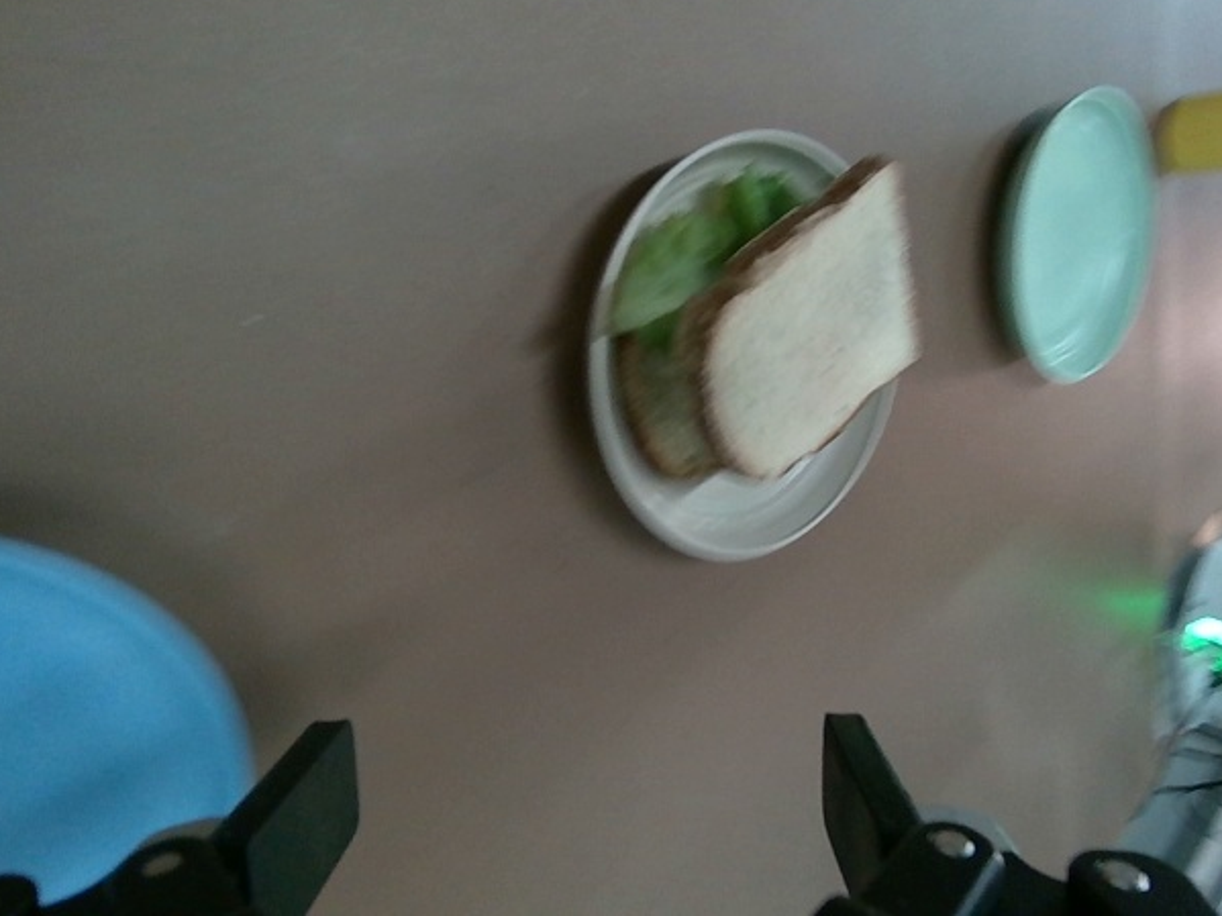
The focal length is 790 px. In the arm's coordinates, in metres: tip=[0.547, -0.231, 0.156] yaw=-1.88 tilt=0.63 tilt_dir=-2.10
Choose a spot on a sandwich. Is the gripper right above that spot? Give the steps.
Sandwich: at (802, 327)
Where the gripper would land: (365, 531)
Gap right in the image ≈ 0.179 m
Gap up in the image ≈ 0.067 m
Image right, in the arm's axes = (cos(yaw), sin(yaw)) = (cos(-1.88), sin(-1.88)) = (-0.304, -0.953)
Image up, in the arm's axes = (-sin(yaw), cos(yaw)) = (0.953, -0.304)
Move = gap right × image right + gap up × image up = 0.179 × (-0.304, -0.953) + 0.067 × (0.953, -0.304) = (0.009, -0.191) m
New position = tip + move = (0.547, -0.231) + (0.009, -0.191) = (0.556, -0.422) m
Distance to move = √(0.009² + (-0.191)²) = 0.191 m
Lined up (within 0.02 m)? 0.191 ≥ 0.02, so no
